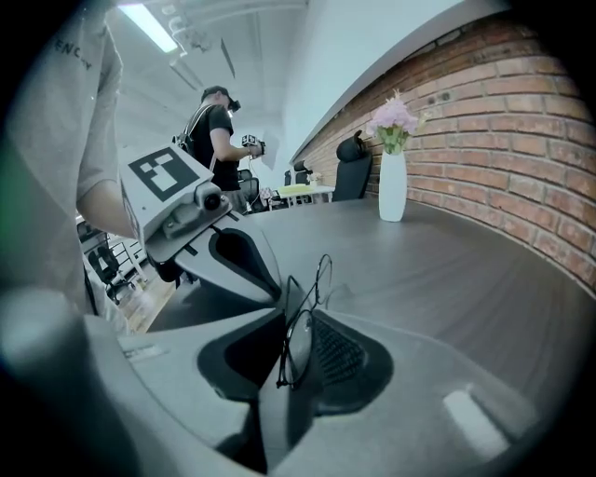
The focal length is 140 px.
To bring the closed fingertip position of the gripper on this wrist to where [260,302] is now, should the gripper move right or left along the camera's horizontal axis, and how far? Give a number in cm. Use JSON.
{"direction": "left", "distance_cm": 3.1}

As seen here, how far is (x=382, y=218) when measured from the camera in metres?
0.38

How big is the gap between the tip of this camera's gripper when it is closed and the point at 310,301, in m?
0.06

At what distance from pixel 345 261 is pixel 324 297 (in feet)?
0.28

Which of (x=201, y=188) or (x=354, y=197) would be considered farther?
(x=354, y=197)

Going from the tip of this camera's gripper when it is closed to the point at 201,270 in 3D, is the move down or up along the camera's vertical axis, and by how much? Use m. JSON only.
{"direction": "up", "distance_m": 0.024}

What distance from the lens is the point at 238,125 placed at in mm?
3379

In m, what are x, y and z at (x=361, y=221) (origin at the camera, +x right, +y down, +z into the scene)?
(0.183, -0.051, 0.389)

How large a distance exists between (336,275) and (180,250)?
192 mm

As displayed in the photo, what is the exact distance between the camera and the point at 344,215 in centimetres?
45.8

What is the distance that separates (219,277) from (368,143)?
1105mm

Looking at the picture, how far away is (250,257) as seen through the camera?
152 mm

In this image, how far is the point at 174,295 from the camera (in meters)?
0.18

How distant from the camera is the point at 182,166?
4.28 inches

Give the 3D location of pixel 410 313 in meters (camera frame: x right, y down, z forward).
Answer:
(0.120, 0.081, 0.117)

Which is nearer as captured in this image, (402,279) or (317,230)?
(402,279)

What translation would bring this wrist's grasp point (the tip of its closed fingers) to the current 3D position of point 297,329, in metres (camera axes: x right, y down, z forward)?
(0.005, 0.040, 0.022)

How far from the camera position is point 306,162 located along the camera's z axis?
8.331 feet

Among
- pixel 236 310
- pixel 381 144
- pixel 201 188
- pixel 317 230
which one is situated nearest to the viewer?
pixel 201 188

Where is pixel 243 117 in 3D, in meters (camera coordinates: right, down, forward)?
(-1.694, -3.654, 3.284)

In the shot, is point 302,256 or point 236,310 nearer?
point 236,310

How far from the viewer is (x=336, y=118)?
1.07m

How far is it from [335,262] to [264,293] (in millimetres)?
137

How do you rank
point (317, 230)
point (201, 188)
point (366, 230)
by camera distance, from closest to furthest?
point (201, 188), point (366, 230), point (317, 230)

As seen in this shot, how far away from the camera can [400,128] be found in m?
0.21

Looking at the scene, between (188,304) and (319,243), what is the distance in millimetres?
260

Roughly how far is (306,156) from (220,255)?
2789 mm
